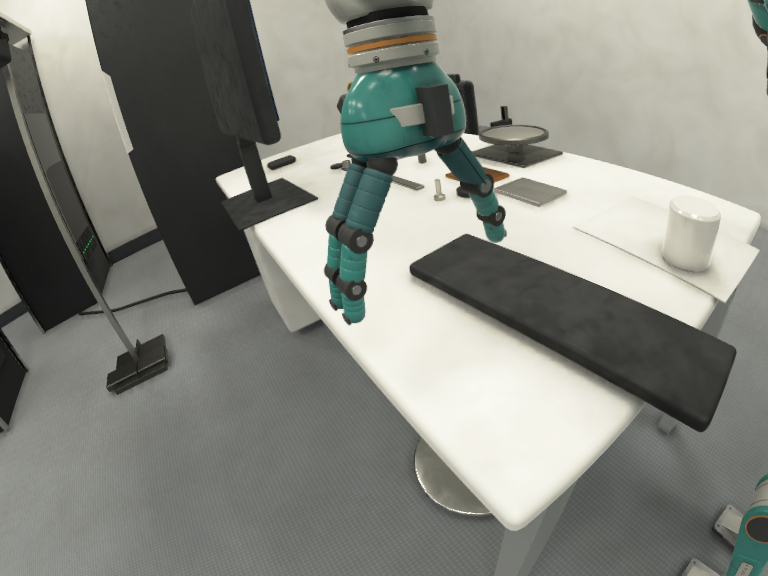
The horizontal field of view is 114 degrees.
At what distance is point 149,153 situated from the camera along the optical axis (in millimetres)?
1666

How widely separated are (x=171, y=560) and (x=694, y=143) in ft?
11.610

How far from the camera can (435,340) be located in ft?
1.499

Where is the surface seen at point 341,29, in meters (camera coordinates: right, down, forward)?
(-0.444, -2.703, 3.408)

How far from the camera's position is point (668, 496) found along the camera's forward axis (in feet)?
2.540

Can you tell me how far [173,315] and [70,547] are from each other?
1476 mm

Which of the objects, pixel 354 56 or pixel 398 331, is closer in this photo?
pixel 354 56

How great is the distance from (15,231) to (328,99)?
319.5cm

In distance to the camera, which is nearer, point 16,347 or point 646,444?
point 646,444

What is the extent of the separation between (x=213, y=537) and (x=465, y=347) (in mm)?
1068

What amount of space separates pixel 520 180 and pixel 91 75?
12.211 feet

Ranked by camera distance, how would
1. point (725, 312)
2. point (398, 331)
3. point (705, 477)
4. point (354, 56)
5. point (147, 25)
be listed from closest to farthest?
point (354, 56) < point (398, 331) < point (725, 312) < point (705, 477) < point (147, 25)

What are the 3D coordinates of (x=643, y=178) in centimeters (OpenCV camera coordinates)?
(62.4, -26.3, 75.9)

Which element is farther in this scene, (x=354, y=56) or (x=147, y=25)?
(x=147, y=25)

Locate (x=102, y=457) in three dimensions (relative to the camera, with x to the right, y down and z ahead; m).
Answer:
(-1.207, 0.726, 1.239)

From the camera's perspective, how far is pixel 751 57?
1269 millimetres

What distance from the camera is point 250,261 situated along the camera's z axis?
2219mm

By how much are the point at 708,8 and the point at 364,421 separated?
304.2cm

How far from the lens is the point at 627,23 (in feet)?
6.273

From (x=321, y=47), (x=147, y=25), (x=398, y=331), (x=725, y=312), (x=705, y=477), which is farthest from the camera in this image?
(x=321, y=47)

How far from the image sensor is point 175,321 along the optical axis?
2.040 m

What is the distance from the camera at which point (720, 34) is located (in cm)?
137.4

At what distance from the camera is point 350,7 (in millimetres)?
181
